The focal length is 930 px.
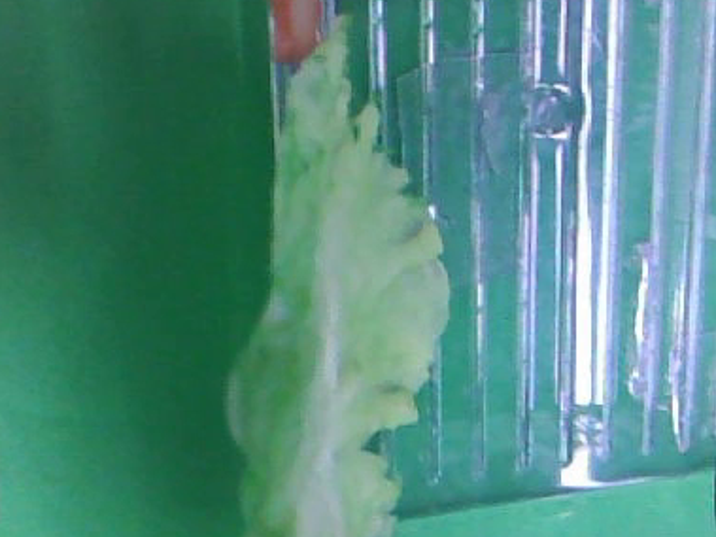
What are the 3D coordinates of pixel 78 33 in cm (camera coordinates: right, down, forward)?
(-5.4, -4.5, 17.6)

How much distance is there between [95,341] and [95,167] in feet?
0.119

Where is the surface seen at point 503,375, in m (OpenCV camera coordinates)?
(0.034, 0.025, 0.219)

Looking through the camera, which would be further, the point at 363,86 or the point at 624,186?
the point at 624,186

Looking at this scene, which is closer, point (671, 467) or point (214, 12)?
point (214, 12)

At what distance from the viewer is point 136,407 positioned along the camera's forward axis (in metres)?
0.199

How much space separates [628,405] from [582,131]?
0.069m

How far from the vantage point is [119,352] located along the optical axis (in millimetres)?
195

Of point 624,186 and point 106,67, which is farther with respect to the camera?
point 624,186

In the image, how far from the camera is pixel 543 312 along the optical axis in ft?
0.714

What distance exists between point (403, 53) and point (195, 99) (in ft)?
0.145

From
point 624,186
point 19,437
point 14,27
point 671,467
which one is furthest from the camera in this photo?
point 671,467

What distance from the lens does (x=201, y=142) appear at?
0.188m

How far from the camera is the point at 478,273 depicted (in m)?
0.211

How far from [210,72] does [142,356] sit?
61 mm

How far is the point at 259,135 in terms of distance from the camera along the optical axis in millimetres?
190

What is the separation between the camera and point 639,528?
0.749 ft

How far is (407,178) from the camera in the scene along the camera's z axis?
0.658 feet

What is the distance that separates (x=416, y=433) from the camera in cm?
21.8

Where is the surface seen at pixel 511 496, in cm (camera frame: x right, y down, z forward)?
(3.7, 5.4, 22.9)

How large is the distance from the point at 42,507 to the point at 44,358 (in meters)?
0.033

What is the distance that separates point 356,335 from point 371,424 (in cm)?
2.1

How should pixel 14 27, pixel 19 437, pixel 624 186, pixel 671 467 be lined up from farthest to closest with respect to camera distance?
1. pixel 671 467
2. pixel 624 186
3. pixel 19 437
4. pixel 14 27
